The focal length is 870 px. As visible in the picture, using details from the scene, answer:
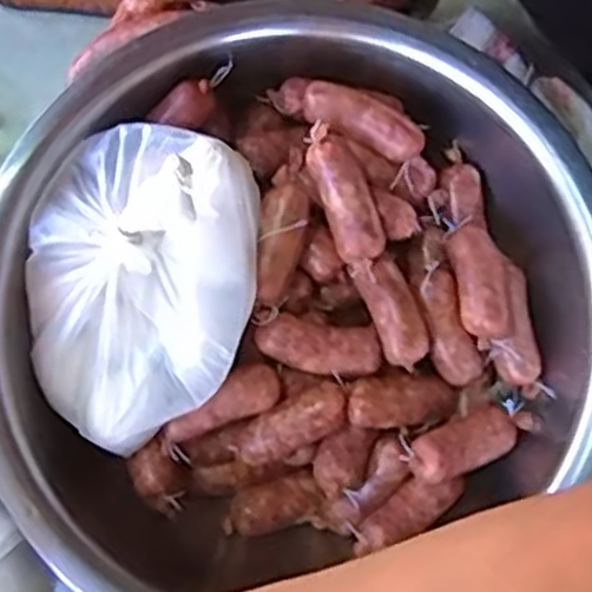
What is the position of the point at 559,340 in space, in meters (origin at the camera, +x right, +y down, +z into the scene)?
(0.170, 0.028, 0.570)

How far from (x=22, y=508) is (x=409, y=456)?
230 millimetres

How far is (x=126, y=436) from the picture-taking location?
518mm

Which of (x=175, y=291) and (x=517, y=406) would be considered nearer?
(x=175, y=291)

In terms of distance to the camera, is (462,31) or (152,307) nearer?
(152,307)

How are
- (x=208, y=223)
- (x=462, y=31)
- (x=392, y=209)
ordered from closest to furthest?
(x=208, y=223)
(x=392, y=209)
(x=462, y=31)

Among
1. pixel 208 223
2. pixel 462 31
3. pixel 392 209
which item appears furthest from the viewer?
pixel 462 31

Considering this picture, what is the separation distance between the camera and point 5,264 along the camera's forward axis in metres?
0.522

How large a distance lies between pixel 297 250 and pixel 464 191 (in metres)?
0.124

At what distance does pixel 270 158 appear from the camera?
575 millimetres

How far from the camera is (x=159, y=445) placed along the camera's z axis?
542 millimetres

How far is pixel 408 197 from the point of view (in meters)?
0.571

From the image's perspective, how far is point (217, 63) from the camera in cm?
54.7

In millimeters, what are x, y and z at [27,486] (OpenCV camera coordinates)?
(-154, 109, 498)

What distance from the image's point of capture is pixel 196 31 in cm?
53.2

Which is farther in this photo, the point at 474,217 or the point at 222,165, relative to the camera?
the point at 474,217

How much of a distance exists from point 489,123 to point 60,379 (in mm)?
326

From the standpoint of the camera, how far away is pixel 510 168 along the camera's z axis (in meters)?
0.588

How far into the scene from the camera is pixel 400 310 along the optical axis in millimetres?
542

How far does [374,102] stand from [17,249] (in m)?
0.239

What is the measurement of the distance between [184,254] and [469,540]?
259 mm

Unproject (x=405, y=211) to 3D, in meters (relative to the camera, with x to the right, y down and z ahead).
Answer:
(0.069, -0.054, 0.555)

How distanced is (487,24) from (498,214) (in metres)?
0.145
